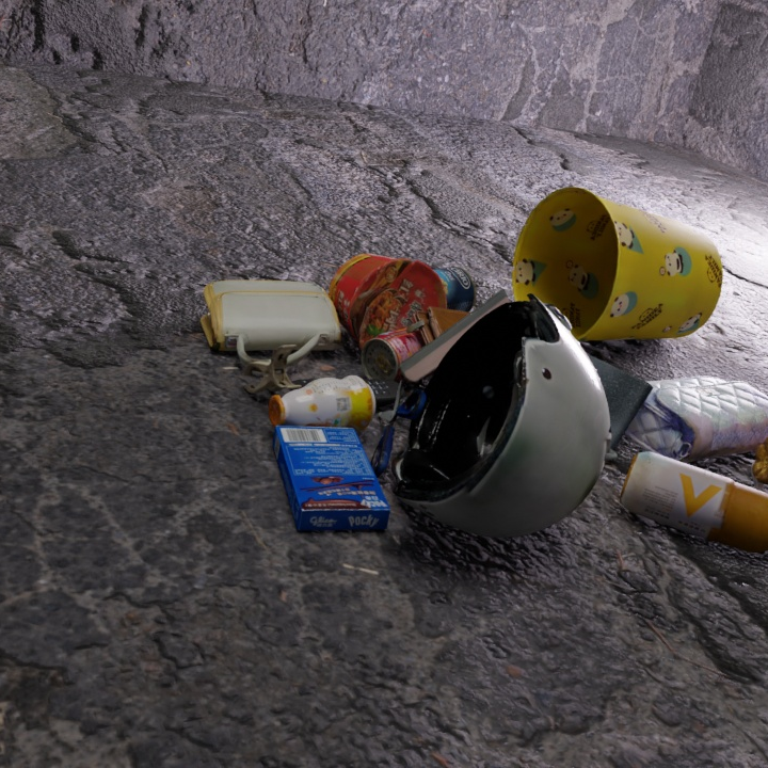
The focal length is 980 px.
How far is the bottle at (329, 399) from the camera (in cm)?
103.8
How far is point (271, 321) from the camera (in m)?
1.185
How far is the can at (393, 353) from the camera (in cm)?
120.6
